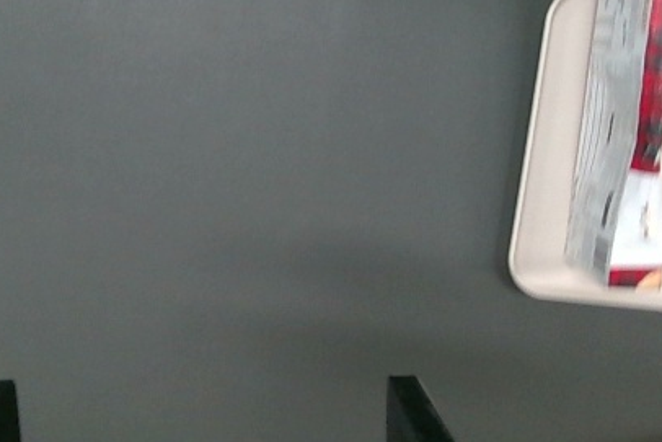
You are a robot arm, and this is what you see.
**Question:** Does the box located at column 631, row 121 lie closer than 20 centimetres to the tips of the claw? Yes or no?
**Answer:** No.

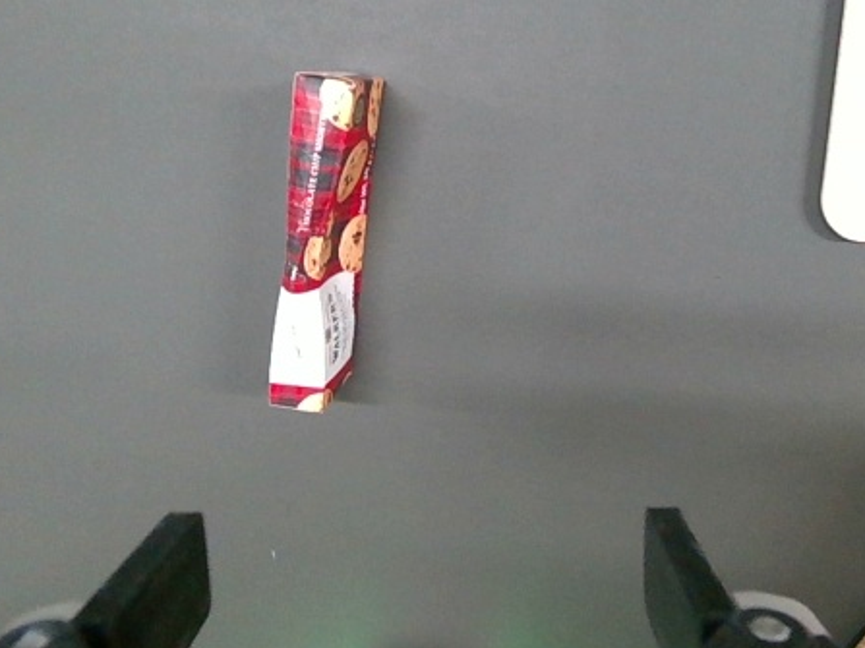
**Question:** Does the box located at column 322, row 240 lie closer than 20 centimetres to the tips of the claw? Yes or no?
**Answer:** No.

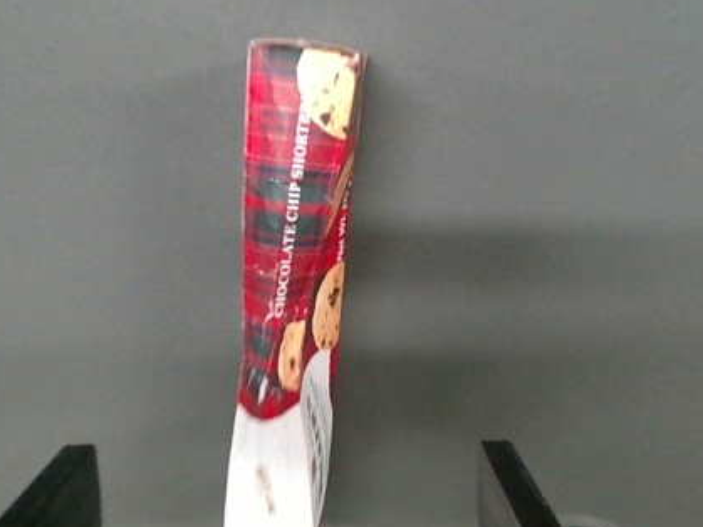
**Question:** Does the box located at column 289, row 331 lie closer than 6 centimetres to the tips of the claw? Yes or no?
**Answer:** No.

